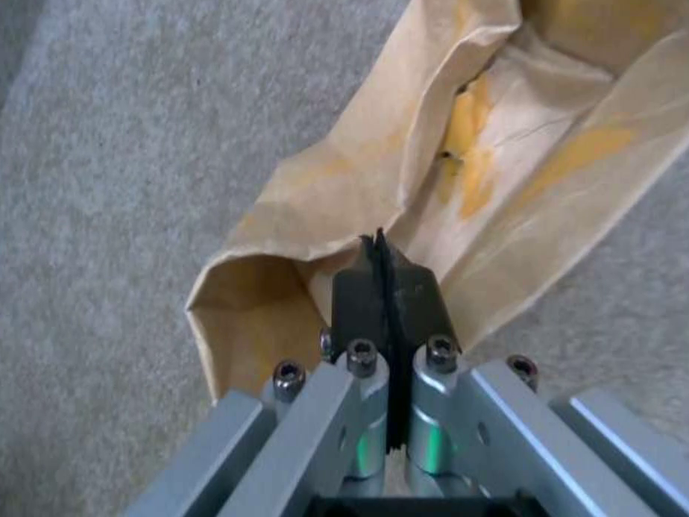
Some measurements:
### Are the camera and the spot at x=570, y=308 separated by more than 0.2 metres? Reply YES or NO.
NO

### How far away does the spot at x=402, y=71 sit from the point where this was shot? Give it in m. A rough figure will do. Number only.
0.16

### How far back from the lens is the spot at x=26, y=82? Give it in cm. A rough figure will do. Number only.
31

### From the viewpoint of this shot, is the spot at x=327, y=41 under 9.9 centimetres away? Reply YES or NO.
NO

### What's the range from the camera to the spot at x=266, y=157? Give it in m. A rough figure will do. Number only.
0.20

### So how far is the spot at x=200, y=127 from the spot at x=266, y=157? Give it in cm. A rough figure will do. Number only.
5

